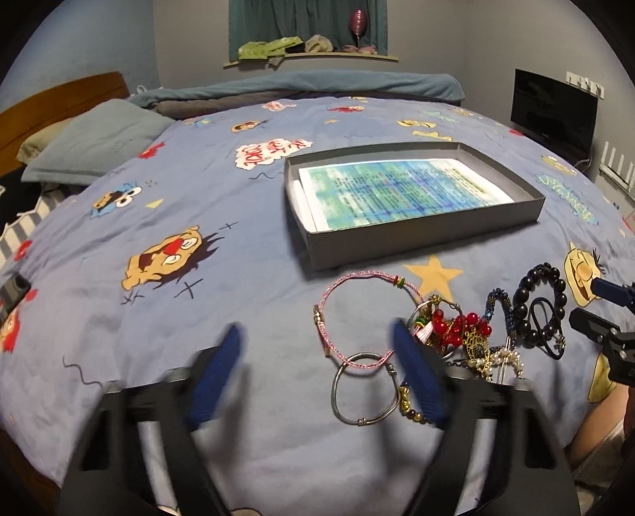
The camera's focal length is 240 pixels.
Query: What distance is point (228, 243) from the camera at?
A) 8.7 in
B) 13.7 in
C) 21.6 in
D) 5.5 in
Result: A
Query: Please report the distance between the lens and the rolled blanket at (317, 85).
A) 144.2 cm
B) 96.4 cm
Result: B
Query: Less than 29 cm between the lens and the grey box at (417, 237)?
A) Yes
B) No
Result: A
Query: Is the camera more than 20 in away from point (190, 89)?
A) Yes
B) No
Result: A
